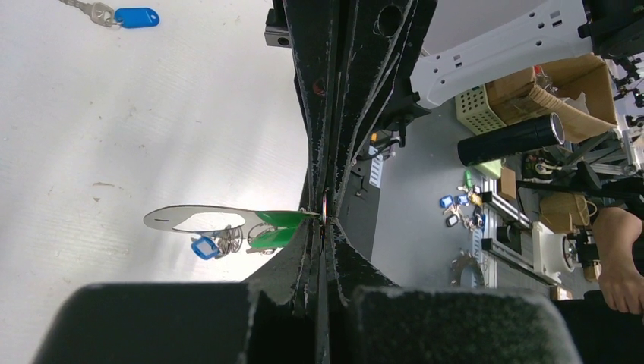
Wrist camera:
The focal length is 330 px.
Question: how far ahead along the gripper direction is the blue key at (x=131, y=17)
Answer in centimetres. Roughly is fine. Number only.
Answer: 30

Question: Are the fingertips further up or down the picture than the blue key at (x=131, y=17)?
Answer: down

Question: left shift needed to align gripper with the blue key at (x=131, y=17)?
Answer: yep

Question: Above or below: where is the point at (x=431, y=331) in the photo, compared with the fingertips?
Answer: below

